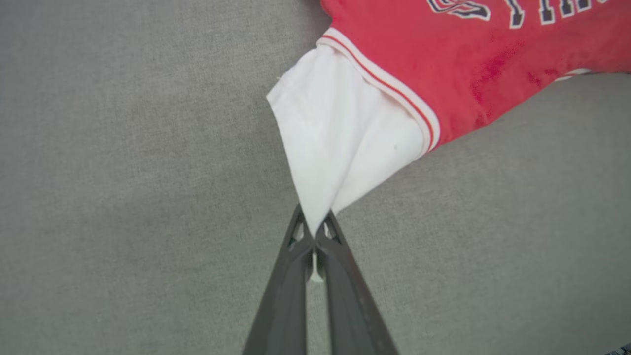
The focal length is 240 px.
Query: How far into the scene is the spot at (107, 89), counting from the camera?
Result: 19.8 centimetres.
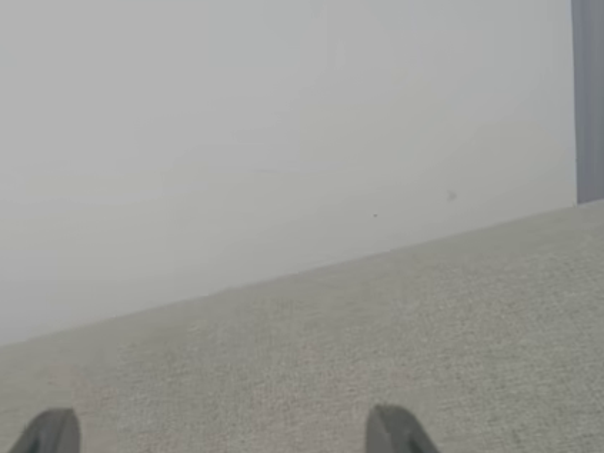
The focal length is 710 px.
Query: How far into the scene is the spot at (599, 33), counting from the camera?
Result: 60.2 centimetres.
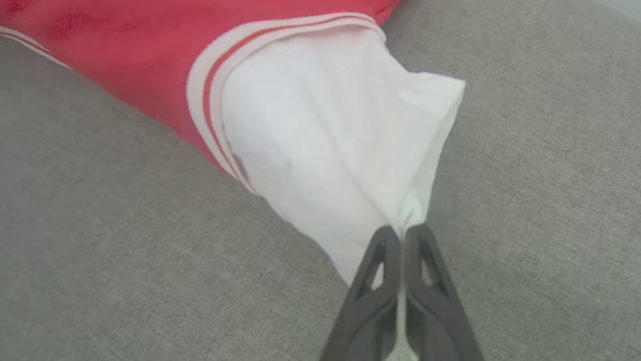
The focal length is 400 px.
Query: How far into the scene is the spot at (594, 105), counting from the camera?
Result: 21.6 centimetres.
